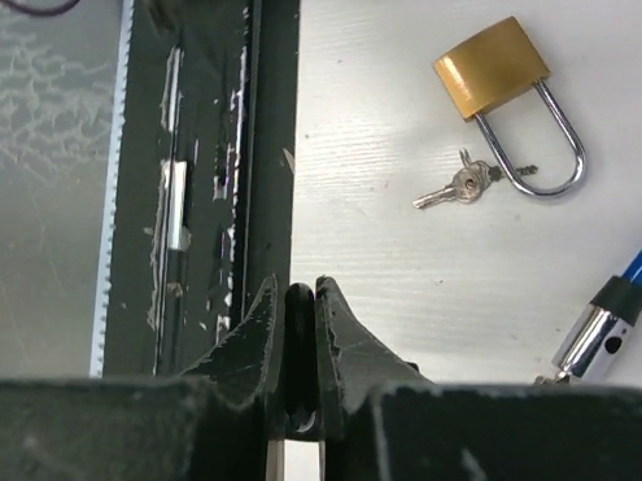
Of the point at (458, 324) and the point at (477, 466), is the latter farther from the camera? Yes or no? no
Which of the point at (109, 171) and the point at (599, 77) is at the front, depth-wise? the point at (599, 77)
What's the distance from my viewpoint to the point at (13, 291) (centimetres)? 44.5 cm
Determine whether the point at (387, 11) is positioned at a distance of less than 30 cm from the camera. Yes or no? no
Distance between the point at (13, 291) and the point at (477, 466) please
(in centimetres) 50.3 cm
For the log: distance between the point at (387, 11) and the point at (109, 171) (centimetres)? 25.9 cm
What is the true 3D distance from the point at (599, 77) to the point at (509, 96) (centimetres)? 5.4 cm
